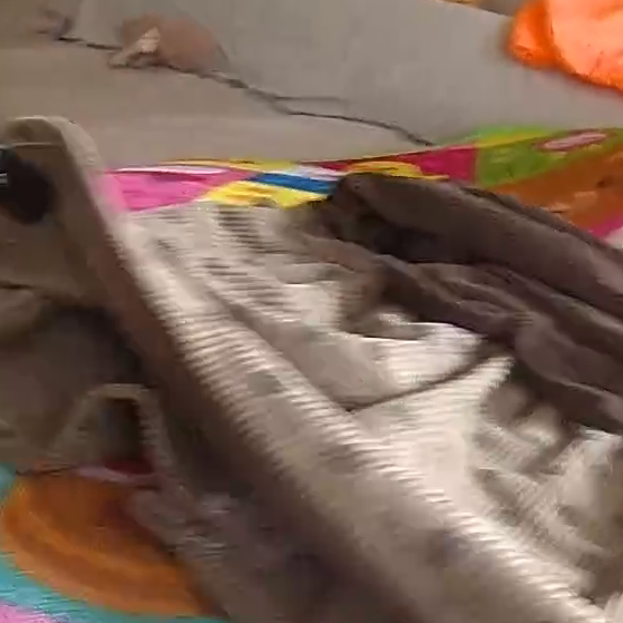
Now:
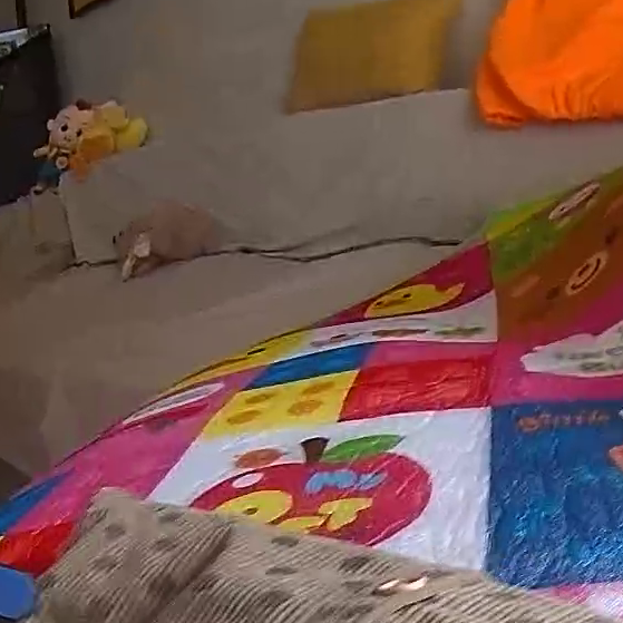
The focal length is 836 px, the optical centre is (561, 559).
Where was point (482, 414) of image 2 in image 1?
hidden
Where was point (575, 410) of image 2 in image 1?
hidden
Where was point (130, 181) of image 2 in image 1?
out of view
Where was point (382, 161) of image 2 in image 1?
[400, 50]
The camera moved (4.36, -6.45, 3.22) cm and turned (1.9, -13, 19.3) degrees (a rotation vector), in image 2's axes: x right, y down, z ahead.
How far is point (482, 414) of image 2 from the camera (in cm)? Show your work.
Match in image 1: hidden, so can't triangulate
Depth ≈ 47.7 cm
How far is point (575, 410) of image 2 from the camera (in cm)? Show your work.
Match in image 1: hidden, so can't triangulate
Depth ≈ 47.6 cm
